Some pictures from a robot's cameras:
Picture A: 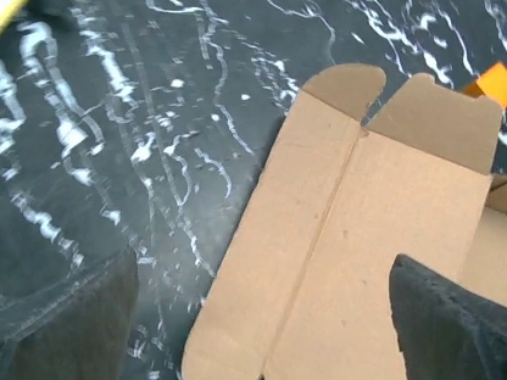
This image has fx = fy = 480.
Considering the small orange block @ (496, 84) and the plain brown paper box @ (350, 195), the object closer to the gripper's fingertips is the plain brown paper box.
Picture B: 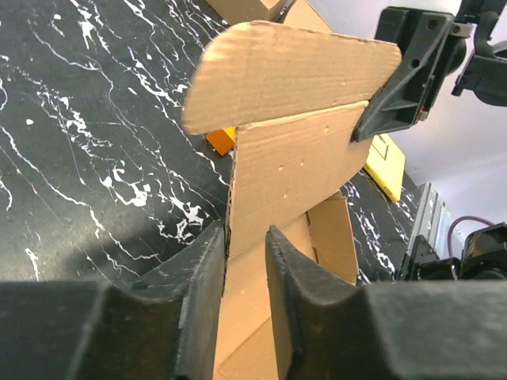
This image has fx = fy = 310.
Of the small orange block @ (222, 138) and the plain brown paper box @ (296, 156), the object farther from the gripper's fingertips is the small orange block.
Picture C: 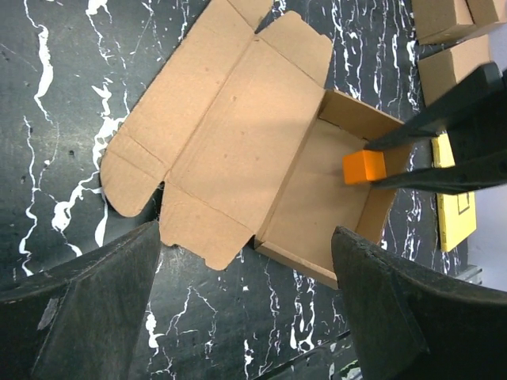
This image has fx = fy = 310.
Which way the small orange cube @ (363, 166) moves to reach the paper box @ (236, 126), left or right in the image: left.
